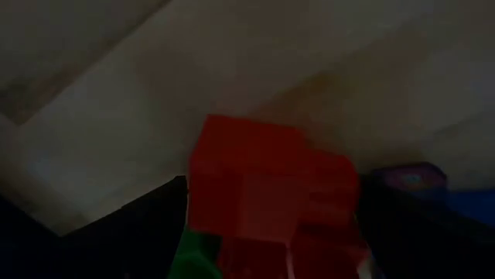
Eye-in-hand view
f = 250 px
**In the wrist camera image, what side-to-side and up-down translation aligns the tool tip with the green block at <193, 260>? [cm] Return JSON. Count right and down as positive.**
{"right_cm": -3.4, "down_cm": 2.8}

**How far must I translate sideways so my jaws align with the red block at <270, 186>? [cm] Return JSON. Use signs: + is right.**
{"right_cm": -0.3}

